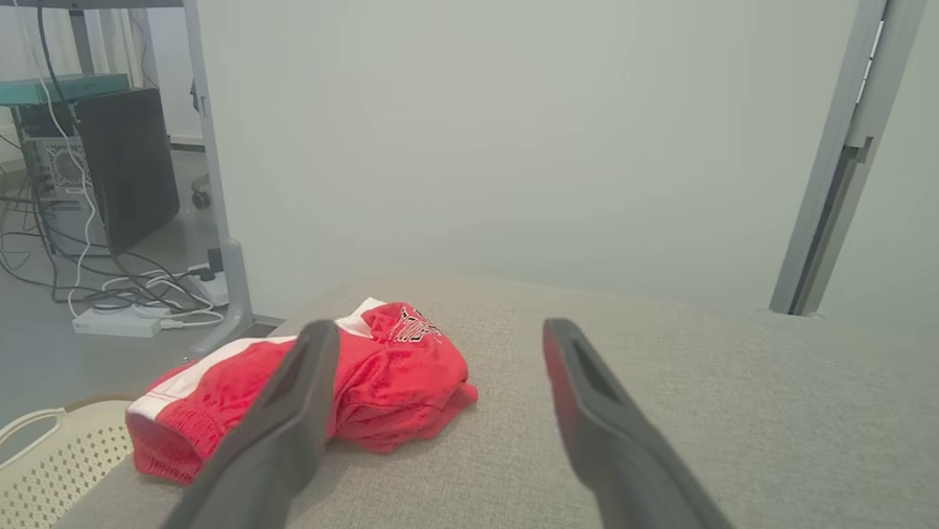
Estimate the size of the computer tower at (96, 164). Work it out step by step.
Real span ≈ 45.1 cm
Edge pixels: (86, 97), (111, 253)
Span in pixels = √((111 − 86)² + (253 − 97)²) = 158 px
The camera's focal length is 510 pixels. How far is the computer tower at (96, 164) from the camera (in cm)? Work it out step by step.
Distance from the camera = focal length × real span ÷ span in pixels = 510 × 45.1 ÷ 158 = 145.6 cm
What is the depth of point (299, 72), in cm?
83.5
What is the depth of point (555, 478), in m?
0.275
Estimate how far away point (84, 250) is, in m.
1.568
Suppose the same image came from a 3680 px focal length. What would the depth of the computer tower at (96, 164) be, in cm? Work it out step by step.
Distance from the camera = focal length × real span ÷ span in pixels = 3680 × 45.1 ÷ 158 = 1050.4 cm
